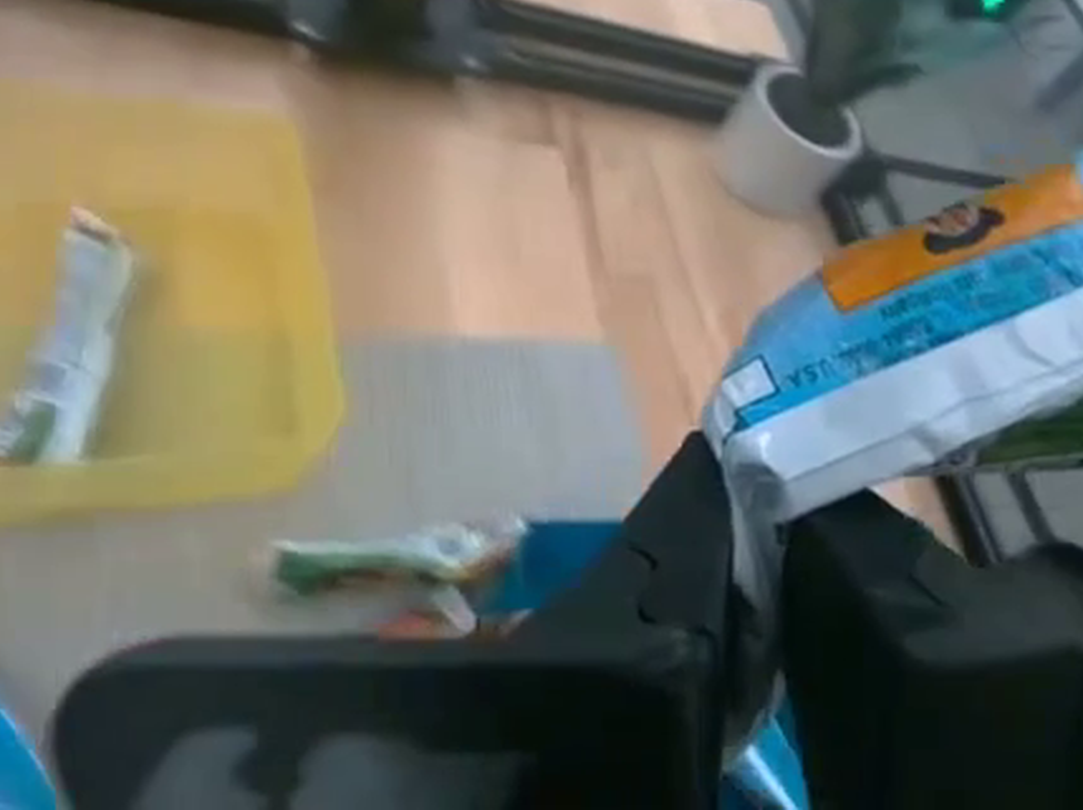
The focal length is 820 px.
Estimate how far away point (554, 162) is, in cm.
58.6
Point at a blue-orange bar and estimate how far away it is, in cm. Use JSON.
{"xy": [993, 334], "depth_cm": 8.2}
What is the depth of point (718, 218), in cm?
63.8
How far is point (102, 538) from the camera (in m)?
0.342
